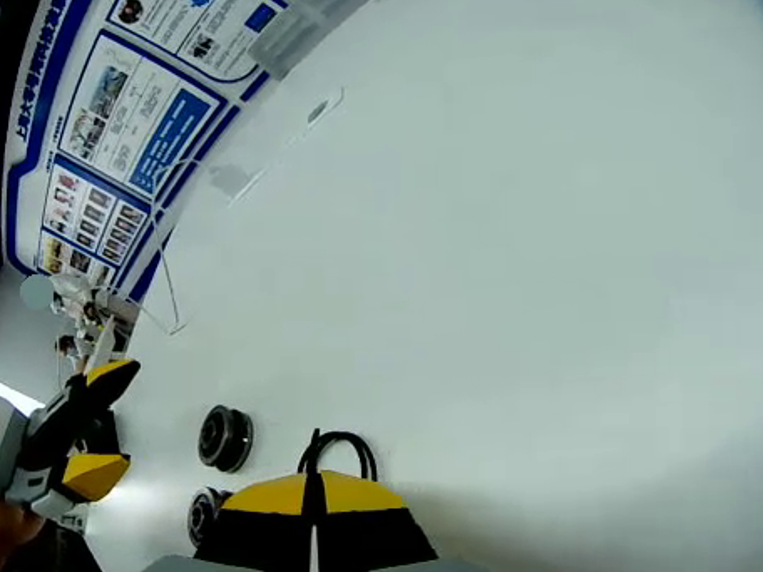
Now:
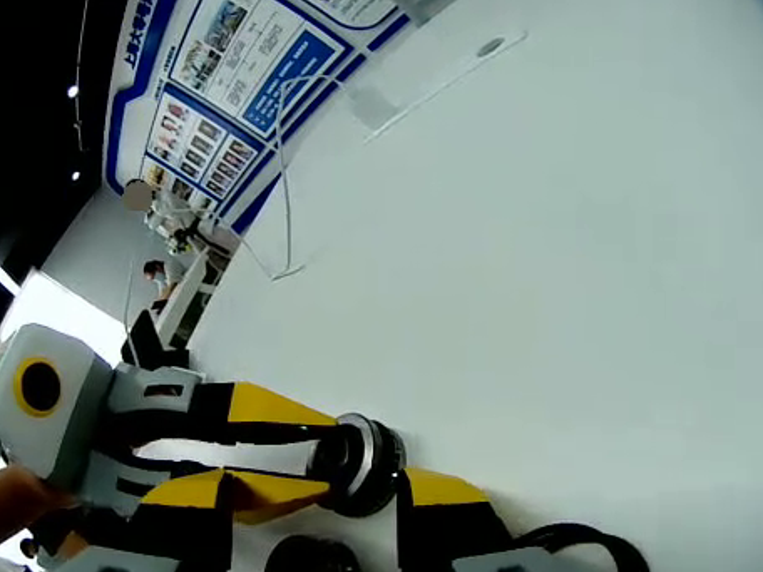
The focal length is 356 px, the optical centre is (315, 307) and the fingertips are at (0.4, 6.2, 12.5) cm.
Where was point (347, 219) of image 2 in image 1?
[216, 280]
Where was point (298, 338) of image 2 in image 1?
[192, 375]
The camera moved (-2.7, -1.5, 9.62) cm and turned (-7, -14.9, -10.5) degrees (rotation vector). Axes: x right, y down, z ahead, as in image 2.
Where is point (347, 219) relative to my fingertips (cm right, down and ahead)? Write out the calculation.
In image 1: (216, 280)
Lens distortion: too large to triangulate
Estimated depth ≈ 32.7 cm
Right of the camera ≈ 3.0 cm
Down from the camera ≈ -8.3 cm
Offset = (right, down, depth) - fingertips = (3.0, -8.3, 32.7) - (0.4, 6.2, 12.5) = (2.6, -14.5, 20.2) cm
Between the fingers? no
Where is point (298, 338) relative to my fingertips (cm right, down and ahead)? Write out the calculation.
In image 1: (192, 375)
Lens distortion: too large to triangulate
Estimated depth ≈ 27.2 cm
Right of the camera = (x - centre x) · depth / focal length = (298 - 315) · 27.2 / 356 = -1.3 cm
Down from the camera = (y - centre y) · depth / focal length = (338 - 307) · 27.2 / 356 = 2.4 cm
Offset = (right, down, depth) - fingertips = (-1.3, 2.4, 27.2) - (0.4, 6.2, 12.5) = (-1.7, -3.8, 14.7) cm
Between the fingers? no
